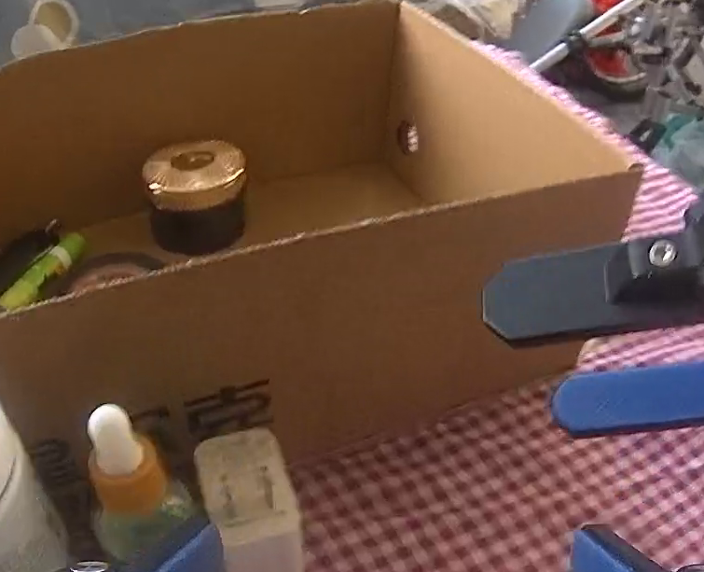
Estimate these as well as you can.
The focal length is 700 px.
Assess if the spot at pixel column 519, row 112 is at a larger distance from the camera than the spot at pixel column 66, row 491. yes
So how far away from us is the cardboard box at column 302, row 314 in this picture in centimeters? 22.0 centimetres
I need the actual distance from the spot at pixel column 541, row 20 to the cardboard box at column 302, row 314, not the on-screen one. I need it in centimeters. 106.4 centimetres
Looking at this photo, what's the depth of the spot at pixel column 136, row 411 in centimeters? 21.5 centimetres
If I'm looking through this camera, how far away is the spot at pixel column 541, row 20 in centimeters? 111.4 centimetres
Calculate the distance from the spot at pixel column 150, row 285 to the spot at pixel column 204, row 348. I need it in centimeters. 3.2 centimetres
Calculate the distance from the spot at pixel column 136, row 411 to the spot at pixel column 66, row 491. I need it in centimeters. 4.4 centimetres
